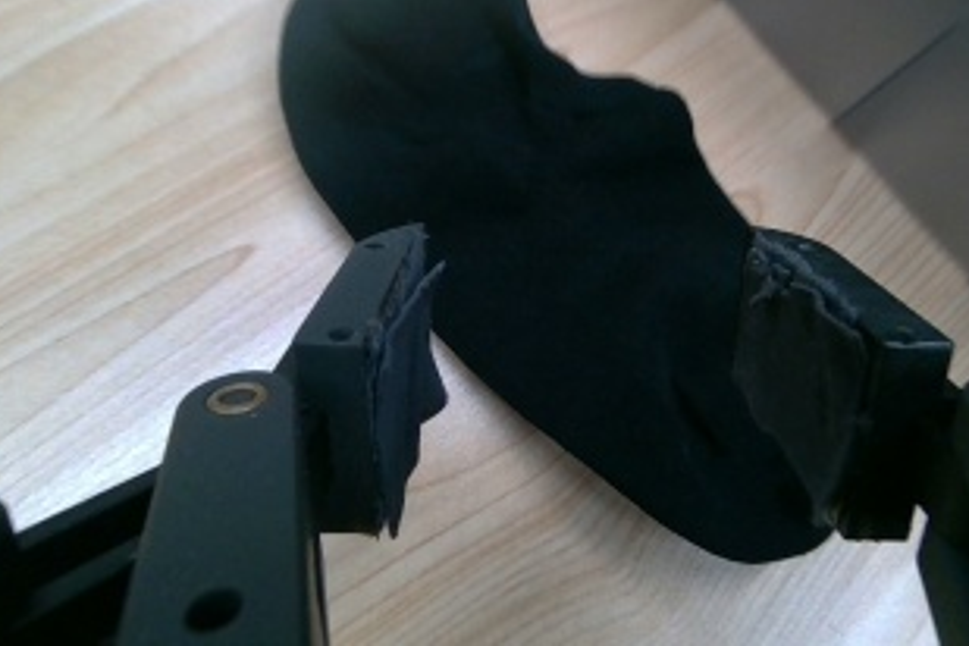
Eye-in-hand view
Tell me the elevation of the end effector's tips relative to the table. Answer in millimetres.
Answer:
58
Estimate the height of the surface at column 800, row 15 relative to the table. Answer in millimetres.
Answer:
19
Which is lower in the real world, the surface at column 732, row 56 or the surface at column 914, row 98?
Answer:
surface at column 732, row 56
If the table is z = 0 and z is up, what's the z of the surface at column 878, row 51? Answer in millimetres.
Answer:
30
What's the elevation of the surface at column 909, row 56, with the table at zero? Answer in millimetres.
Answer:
35
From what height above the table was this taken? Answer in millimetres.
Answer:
157
